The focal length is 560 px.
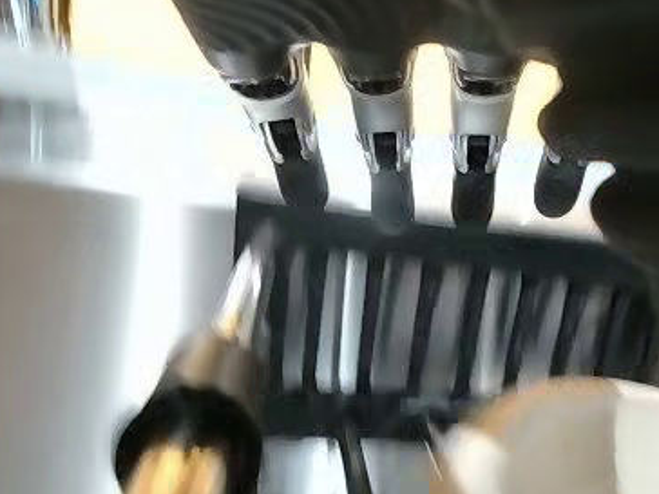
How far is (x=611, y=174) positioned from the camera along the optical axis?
0.073 meters

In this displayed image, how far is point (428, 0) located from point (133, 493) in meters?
0.080

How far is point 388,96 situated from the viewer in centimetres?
15.9

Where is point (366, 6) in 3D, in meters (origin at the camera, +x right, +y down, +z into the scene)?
(0.006, -0.033, 0.087)

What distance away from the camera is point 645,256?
66mm

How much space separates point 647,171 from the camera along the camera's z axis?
0.061 metres

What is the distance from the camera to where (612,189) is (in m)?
0.069

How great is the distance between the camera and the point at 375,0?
0.086 m

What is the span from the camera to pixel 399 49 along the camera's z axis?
0.099 meters

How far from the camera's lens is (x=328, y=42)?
98 millimetres

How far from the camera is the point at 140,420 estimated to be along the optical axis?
0.091 meters

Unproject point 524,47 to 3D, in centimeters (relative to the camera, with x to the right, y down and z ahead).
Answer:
(2.3, -2.3, 6.9)

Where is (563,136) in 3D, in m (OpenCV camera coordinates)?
(0.029, -0.014, 0.069)
